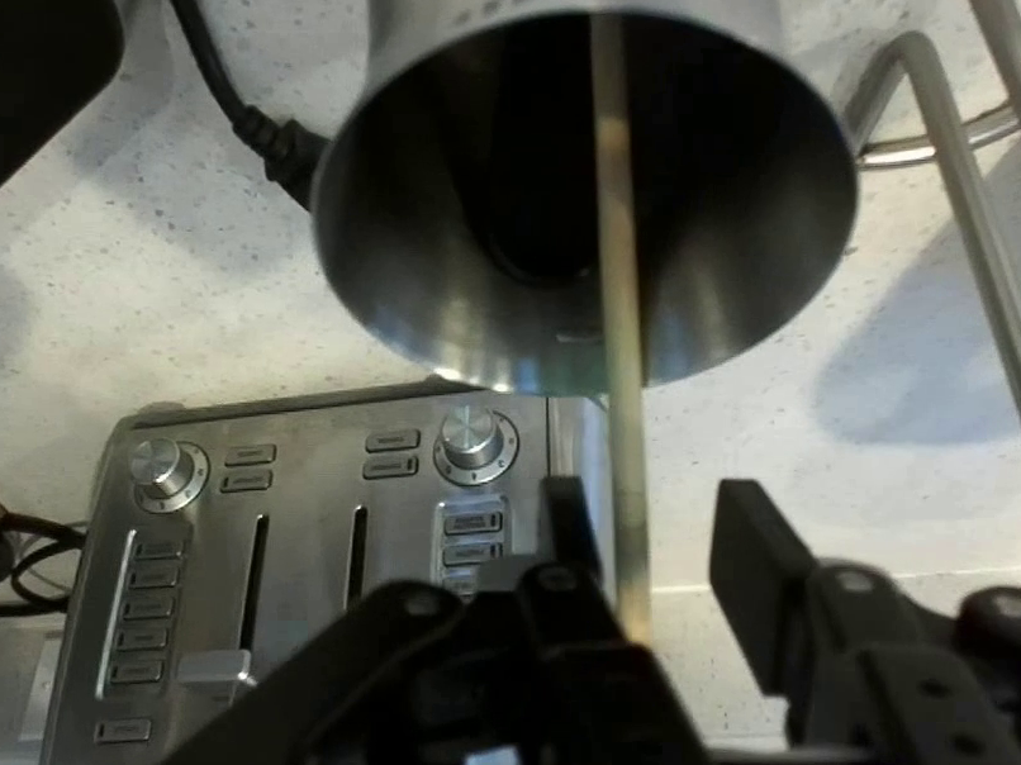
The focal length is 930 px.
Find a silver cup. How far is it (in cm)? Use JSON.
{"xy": [483, 314], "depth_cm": 17.8}
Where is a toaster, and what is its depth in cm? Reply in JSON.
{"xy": [305, 479], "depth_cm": 42.1}
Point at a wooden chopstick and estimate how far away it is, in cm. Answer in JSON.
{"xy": [617, 264], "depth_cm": 17.0}
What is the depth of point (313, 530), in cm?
40.5
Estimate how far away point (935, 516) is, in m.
0.544
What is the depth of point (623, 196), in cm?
17.2
